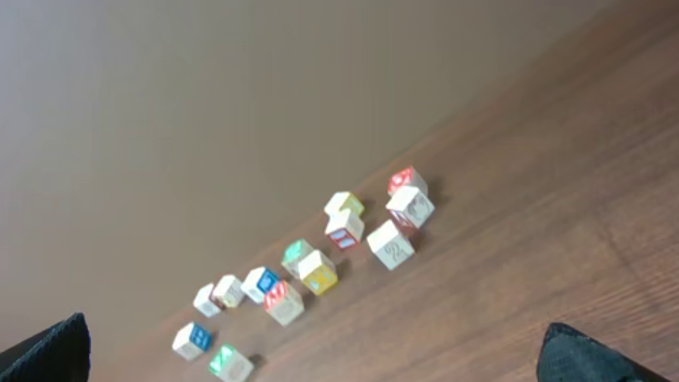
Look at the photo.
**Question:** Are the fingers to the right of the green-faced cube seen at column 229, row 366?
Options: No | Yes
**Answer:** Yes

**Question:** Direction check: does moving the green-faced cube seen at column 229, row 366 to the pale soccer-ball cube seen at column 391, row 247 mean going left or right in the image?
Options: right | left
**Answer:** right

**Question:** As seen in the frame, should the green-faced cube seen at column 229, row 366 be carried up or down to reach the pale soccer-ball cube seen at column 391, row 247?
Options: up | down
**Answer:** up

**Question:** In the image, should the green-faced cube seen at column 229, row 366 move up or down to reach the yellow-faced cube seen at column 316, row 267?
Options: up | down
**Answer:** up

